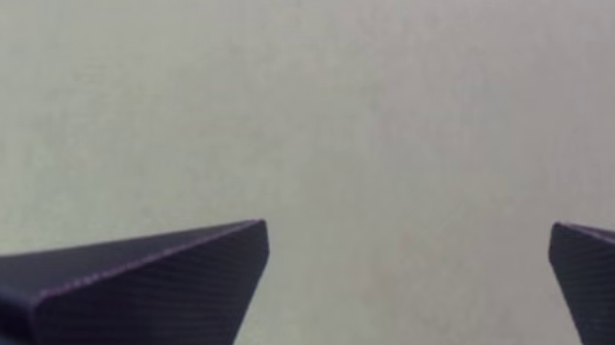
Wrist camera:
So how far away from us is the surface at (x=593, y=3) in this picture? Use a full sentence.
=> In this image, the depth of the surface at (x=593, y=3) is roughly 29.6 centimeters.
Is the surface at (x=80, y=140) farther from the camera than the surface at (x=534, y=73)?
=> no
I want to know how far the surface at (x=410, y=63) is from the camera. Use a full sentence.
=> The surface at (x=410, y=63) appears at a camera distance of 26.8 centimeters.
